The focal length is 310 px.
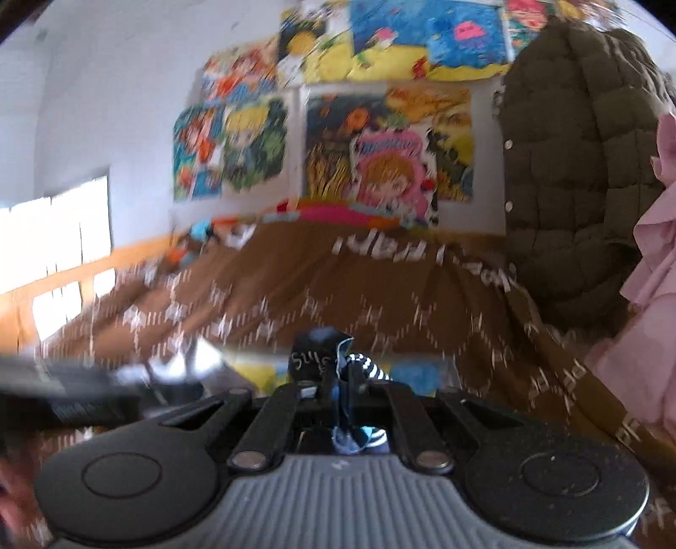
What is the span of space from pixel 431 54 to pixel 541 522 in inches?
43.45

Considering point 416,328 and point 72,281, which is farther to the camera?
point 72,281

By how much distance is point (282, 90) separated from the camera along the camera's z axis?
2.937ft

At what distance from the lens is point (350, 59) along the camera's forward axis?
81.6 cm

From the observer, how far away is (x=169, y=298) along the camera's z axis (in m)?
0.483

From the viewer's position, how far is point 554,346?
321 mm

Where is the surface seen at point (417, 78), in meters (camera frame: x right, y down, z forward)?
(0.238, -0.671, 0.793)

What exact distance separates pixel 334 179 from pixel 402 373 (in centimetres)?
72.3

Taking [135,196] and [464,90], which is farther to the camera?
[135,196]

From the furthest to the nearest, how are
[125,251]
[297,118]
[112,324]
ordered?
[297,118] > [125,251] > [112,324]

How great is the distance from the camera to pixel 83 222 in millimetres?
1346

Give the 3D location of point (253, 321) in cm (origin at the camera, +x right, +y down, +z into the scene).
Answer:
(-13.9, 4.5, 48.4)

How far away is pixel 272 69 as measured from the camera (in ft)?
2.873

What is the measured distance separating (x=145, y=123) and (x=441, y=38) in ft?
4.073

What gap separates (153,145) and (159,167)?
0.377 ft

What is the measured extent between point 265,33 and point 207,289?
100.4cm

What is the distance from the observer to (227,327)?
18.43 inches

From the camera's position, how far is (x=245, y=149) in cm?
98.6

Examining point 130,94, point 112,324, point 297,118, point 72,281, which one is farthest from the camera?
point 130,94

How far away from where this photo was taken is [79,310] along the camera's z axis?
0.544 m

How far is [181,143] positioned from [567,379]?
1364mm

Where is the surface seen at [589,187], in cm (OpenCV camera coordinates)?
(44.1, -18.7, 40.2)

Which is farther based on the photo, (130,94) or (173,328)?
(130,94)
